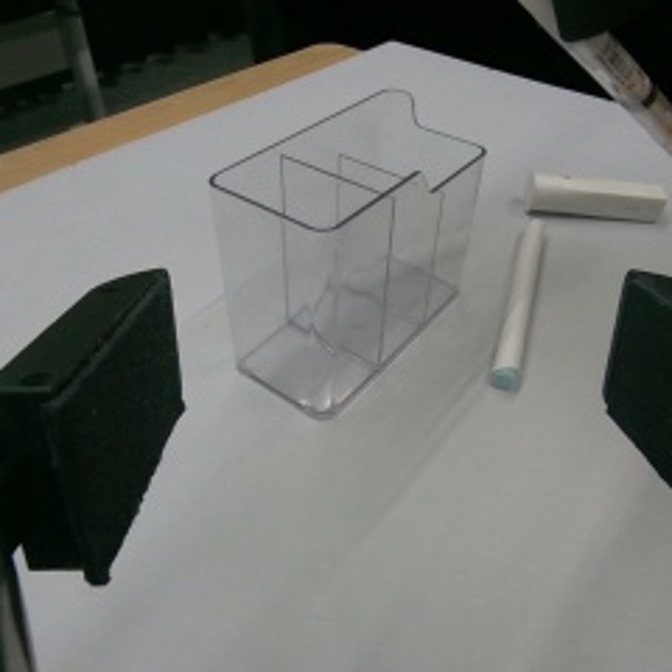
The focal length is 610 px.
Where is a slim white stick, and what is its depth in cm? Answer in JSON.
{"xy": [513, 337], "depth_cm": 30.7}
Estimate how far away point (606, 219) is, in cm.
41.4
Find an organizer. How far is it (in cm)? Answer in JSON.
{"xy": [326, 303], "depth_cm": 23.5}
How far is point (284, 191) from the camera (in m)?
0.27
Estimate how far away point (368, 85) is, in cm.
59.1
